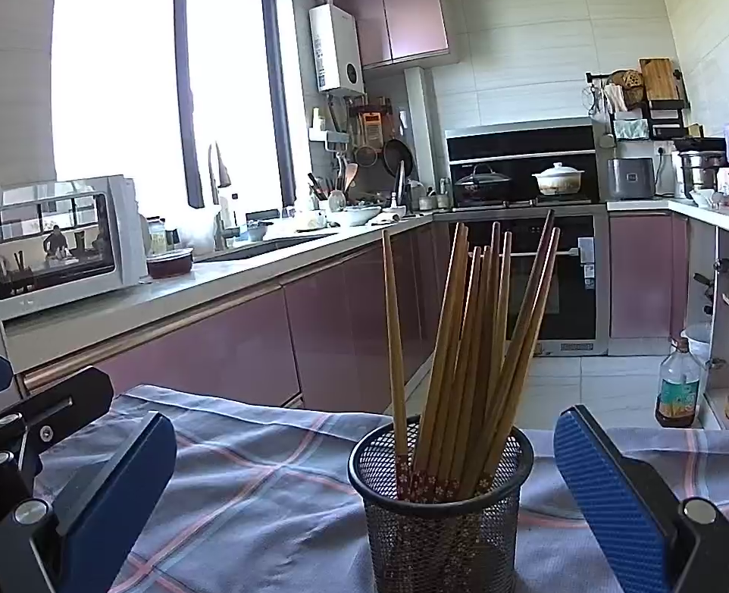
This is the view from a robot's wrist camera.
Is pixel column 156, row 535 or is pixel column 600, row 99 the farther one from the camera?
=> Pixel column 600, row 99.
Find out if the microwave is farther than 2 ft from the camera
Write 1 for yes and 0 for no. If something is missing from the image, reply 'unknown'.
=> 1
Does pixel column 274, row 11 fall at a range of less than 5 ft from the camera? Write 1 for yes and 0 for no.
=> 0
Where in the image can you see a sauce bottle? If something is missing from the image, reply 'unknown'.
=> column 680, row 384
